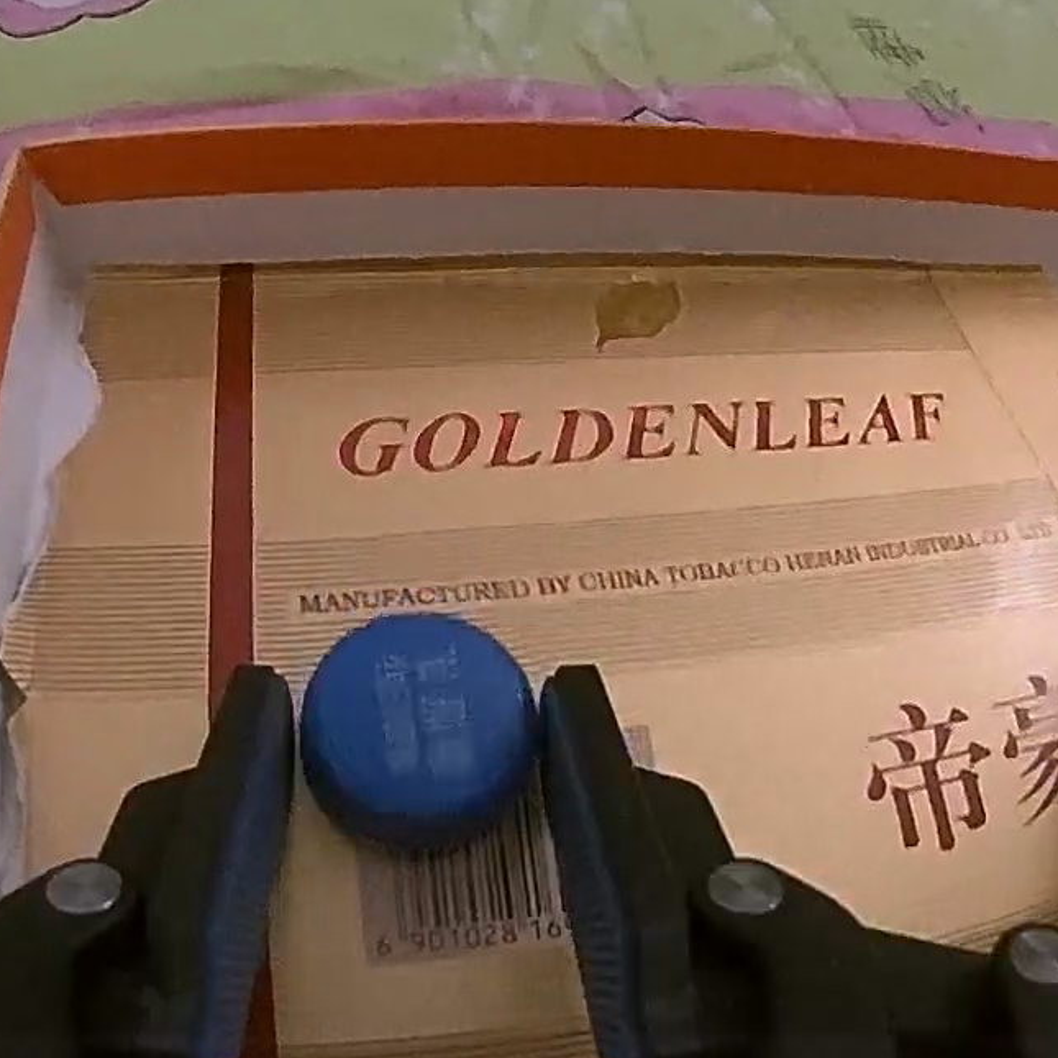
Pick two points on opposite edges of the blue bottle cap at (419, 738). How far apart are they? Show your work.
Physical size ~ 2.8 cm
Endpoints: (419, 614), (419, 848)
Size in pixels = 848 - 614 = 234 px
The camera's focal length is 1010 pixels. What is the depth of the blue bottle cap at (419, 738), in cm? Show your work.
Distance = focal length * physical size / size in pixels = 1010 * 2.8 / 234 = 12.1 cm
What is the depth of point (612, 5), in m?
0.263
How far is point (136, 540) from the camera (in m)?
0.147
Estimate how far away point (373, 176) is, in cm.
17.2
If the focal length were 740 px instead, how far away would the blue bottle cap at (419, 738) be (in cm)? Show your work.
Distance = focal length * physical size / size in pixels = 740 * 2.8 / 234 = 8.9 cm
